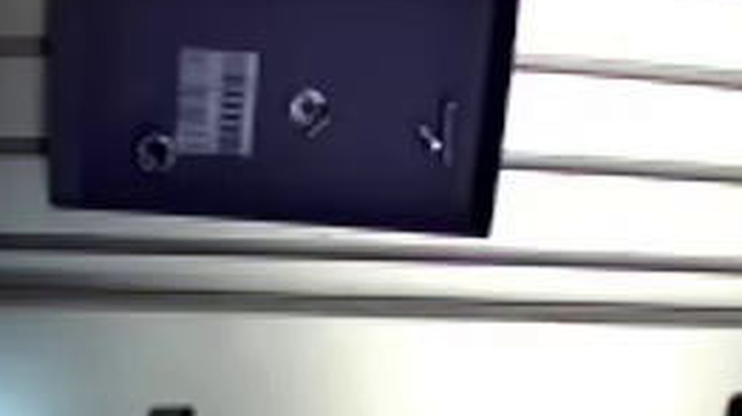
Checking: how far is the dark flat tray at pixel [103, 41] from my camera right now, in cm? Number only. 50
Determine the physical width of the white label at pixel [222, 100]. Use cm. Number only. 4
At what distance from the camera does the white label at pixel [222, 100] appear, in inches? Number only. 20
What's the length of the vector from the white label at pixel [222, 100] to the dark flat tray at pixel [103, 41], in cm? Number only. 6
